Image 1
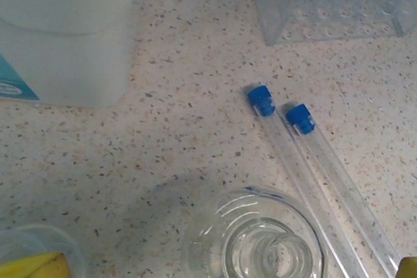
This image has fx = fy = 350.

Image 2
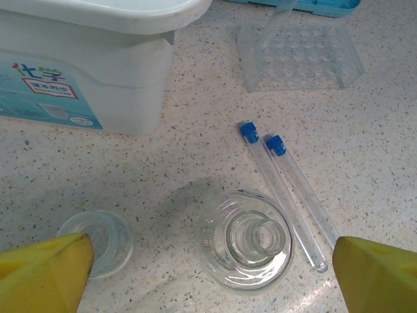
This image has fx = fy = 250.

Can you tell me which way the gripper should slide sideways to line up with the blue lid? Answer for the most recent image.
right
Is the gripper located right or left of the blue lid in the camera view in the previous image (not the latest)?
left
